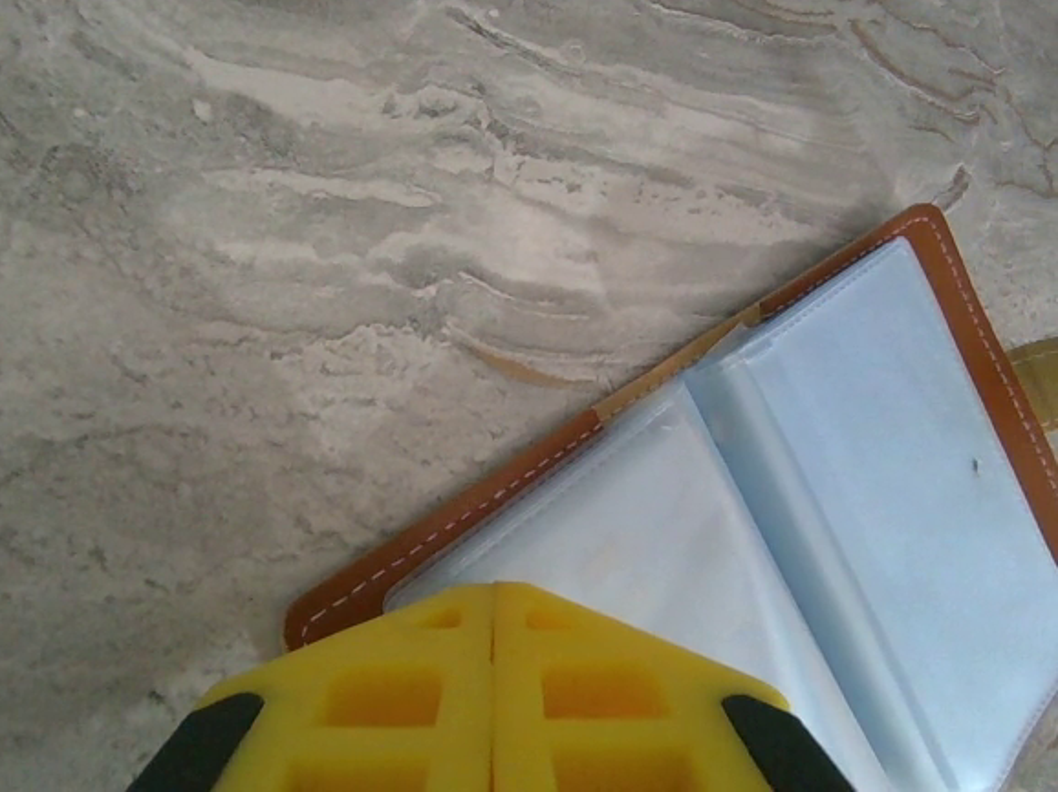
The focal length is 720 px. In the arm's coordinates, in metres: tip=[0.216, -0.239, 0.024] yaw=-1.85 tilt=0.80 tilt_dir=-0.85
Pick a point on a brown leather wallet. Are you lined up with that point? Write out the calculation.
Brown leather wallet: pixel (352, 595)
Spot straight below the gripper: (451, 612)
Gap right in the picture: about -0.015 m
Gap up in the picture: about 0.003 m
Picture right, in the arm's axes = (cos(yaw), sin(yaw)) = (cos(-1.85), sin(-1.85)) = (-0.276, -0.961)
Picture up, in the arm's axes = (-sin(yaw), cos(yaw)) = (0.961, -0.276)
Move = gap right * picture right + gap up * picture up = -0.015 * (-0.276, -0.961) + 0.003 * (0.961, -0.276) = (0.007, 0.014) m
Target = tip + move = (0.216, -0.239) + (0.007, 0.014) = (0.223, -0.225) m
Length of the move = sqrt(0.007^2 + 0.014^2) = 0.016 m
Lined up (within 0.02 m)? 0.016 < 0.02, so yes
